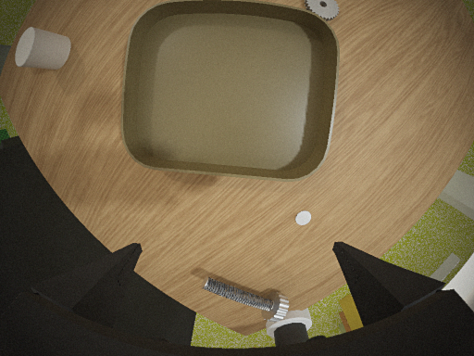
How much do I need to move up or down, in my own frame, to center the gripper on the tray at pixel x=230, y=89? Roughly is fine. 9 cm up
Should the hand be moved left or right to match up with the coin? right
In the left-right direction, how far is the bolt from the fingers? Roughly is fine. 5 cm right
